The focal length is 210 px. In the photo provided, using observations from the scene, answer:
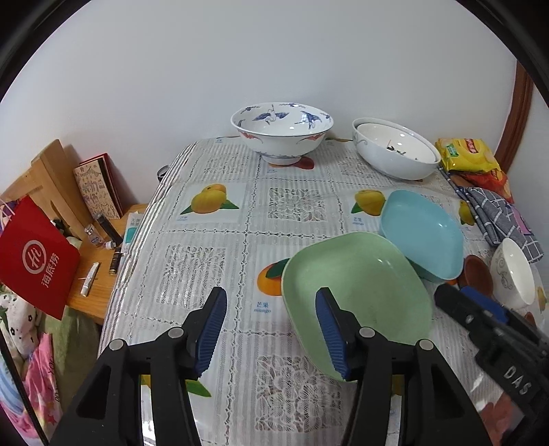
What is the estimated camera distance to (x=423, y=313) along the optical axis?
0.158m

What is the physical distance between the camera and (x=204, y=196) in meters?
0.309

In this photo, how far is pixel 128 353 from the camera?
0.200ft

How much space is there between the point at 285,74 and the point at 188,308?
446 mm

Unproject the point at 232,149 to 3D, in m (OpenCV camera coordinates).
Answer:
(-0.081, -0.183, 0.402)

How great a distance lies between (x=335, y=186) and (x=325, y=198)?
38 millimetres

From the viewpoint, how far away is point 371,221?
10.76 inches

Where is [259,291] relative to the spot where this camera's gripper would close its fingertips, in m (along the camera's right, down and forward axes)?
(-0.012, 0.020, 0.086)

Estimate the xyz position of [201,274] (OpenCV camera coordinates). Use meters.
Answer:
(-0.079, 0.041, 0.228)

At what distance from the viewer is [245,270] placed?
23.1cm

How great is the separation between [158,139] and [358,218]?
0.494 metres

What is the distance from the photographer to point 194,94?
0.363 m

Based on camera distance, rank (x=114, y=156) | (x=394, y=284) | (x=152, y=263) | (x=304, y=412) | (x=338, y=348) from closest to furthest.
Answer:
(x=338, y=348)
(x=304, y=412)
(x=394, y=284)
(x=152, y=263)
(x=114, y=156)

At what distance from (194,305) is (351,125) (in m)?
0.474

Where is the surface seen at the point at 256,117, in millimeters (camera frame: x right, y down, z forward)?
(-30, -245, 374)

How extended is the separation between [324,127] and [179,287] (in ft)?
1.098

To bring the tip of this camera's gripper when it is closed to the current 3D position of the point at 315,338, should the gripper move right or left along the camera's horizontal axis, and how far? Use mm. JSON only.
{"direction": "right", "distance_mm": 39}

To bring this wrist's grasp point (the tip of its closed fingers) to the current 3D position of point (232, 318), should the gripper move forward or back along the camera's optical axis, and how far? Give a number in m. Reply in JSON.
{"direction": "forward", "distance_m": 0.068}

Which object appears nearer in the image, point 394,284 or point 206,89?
point 394,284

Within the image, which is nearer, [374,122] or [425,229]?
[425,229]

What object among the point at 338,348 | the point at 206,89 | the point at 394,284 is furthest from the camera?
the point at 206,89

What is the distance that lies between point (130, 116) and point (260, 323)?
55.1 cm

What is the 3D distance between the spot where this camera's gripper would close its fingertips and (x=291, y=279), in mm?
70

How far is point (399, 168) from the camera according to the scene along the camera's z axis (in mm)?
295

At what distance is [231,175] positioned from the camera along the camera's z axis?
1.130ft

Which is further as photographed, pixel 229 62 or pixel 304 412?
pixel 229 62

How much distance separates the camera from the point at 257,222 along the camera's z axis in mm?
274
